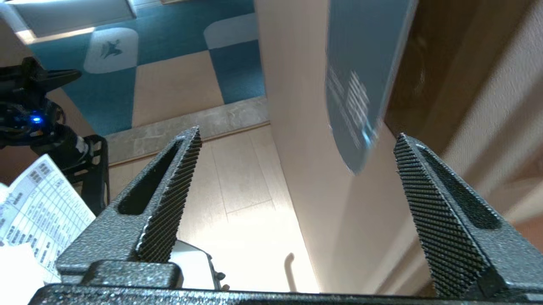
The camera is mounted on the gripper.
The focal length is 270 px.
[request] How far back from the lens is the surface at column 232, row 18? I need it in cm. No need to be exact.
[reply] 239 centimeters
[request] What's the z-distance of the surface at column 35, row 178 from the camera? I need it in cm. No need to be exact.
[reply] 37 centimeters
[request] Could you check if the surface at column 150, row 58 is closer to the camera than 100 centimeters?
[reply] no
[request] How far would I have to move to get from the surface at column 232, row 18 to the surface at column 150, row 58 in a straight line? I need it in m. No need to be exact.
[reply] 0.80 meters
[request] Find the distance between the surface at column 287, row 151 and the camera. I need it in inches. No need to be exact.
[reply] 38 inches
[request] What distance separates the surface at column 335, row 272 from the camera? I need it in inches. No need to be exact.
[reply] 24 inches
